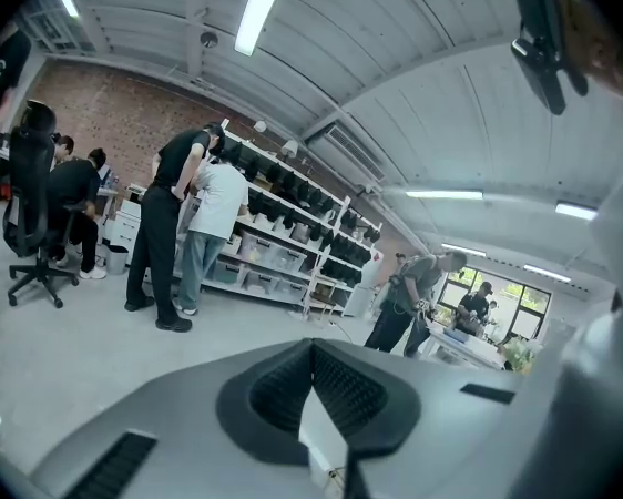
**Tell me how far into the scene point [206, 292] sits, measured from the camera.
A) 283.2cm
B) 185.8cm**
B

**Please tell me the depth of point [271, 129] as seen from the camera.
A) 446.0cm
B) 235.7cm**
B

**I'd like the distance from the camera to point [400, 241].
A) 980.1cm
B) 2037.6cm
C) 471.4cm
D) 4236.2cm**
C

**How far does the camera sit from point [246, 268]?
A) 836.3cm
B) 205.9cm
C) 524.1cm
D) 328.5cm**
B

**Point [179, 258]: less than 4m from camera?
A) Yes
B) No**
A

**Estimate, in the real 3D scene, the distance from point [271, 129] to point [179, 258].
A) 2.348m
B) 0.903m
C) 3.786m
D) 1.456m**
A

